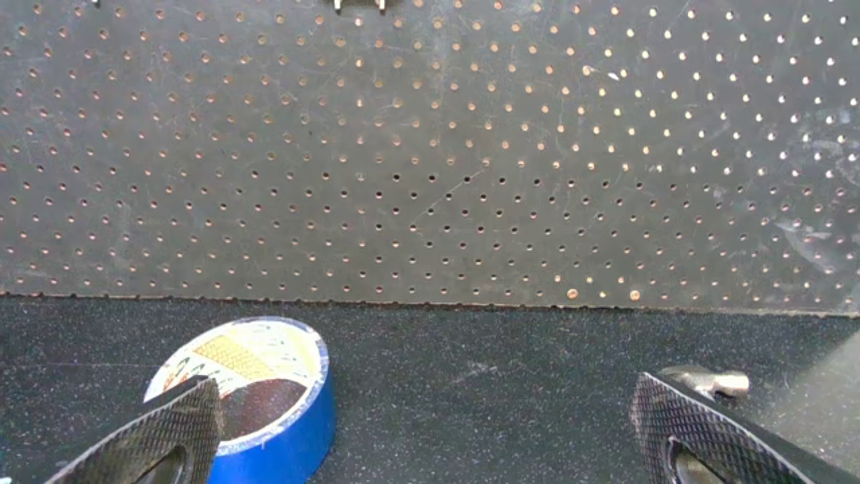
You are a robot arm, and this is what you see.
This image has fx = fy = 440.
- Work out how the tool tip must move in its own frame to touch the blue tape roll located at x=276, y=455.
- 72 mm to the left, 108 mm down and 59 mm forward, relative to the hand.
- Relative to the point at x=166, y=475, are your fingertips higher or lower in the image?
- In the image, the fingertips appear higher than the point at x=166, y=475.
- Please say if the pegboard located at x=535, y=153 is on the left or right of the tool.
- Easy: right.
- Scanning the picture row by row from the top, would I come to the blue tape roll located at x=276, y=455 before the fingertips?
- No.
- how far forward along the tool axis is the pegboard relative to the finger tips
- 234 mm ahead.
